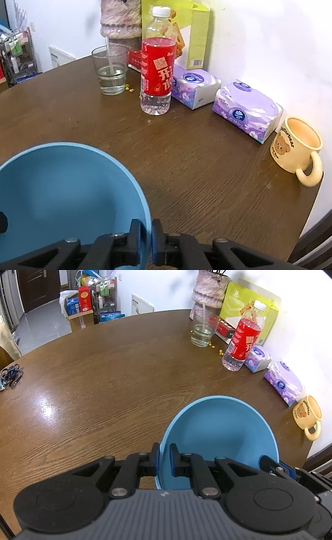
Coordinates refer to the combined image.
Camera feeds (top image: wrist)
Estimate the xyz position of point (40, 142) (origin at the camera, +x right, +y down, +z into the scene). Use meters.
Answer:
(-0.251, 0.006, 0.385)

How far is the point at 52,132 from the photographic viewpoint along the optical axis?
407 mm

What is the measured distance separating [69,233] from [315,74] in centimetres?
50.6

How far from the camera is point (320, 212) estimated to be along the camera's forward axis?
1.501 feet

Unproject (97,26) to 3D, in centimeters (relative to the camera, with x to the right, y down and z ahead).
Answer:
(-28.0, -48.7, 83.7)

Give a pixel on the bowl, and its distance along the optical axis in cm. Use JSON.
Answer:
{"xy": [57, 196], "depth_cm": 17.5}

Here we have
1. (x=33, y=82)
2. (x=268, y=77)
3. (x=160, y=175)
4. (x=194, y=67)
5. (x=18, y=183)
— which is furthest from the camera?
(x=33, y=82)

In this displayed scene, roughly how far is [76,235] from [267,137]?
0.423m

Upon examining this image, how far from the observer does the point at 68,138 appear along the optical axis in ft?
1.304

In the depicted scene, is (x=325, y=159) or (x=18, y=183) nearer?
(x=18, y=183)

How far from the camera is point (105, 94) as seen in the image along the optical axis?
0.526 meters

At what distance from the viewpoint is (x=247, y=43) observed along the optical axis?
1.490ft

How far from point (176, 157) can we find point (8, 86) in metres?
1.912

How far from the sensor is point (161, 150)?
0.395 metres

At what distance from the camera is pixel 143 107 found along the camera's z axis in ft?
1.567

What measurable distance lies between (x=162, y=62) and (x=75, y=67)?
406 millimetres

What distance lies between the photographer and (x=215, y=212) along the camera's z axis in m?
0.311

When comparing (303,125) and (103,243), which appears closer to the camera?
(103,243)
